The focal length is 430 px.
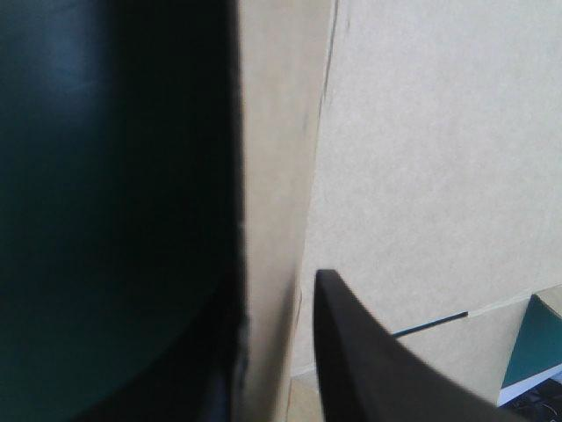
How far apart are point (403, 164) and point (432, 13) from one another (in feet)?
0.207

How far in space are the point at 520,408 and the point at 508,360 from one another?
0.169 ft

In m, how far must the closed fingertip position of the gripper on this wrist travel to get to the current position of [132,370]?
0.059

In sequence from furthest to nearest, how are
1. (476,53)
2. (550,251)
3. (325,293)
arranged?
(550,251), (476,53), (325,293)

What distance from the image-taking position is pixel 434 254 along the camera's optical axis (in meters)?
0.226

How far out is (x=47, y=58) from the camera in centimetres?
11.3

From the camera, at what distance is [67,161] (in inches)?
4.61

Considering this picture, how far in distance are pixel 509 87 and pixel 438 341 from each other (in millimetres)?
144

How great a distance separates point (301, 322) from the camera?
19.2cm

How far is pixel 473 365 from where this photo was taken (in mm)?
280

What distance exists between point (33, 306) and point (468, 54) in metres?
0.192

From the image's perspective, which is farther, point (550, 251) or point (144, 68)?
point (550, 251)

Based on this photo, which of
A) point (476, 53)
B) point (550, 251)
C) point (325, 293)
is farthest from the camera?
point (550, 251)

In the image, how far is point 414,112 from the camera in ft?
0.619

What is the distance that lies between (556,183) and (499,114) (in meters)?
0.082

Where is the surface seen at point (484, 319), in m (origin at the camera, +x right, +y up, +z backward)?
(0.127, -0.080, -0.270)

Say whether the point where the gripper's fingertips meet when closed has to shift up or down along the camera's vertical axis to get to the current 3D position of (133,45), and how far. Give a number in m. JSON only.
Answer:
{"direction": "up", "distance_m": 0.071}

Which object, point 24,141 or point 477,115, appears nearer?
point 24,141

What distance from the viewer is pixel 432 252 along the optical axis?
224 mm

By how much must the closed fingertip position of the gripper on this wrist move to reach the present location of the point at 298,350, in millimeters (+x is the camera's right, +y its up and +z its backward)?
(8, -41, -75)

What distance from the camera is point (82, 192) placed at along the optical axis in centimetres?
12.0

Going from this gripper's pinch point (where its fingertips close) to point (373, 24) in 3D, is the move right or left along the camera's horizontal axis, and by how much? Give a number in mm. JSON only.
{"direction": "right", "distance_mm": 35}

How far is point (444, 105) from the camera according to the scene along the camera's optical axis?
19.7cm

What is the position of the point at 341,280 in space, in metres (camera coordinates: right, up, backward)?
(0.016, -0.023, -0.108)

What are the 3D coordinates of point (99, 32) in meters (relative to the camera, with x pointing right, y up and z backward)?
(-0.047, 0.041, -0.115)

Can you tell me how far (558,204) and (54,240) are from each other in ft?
0.925
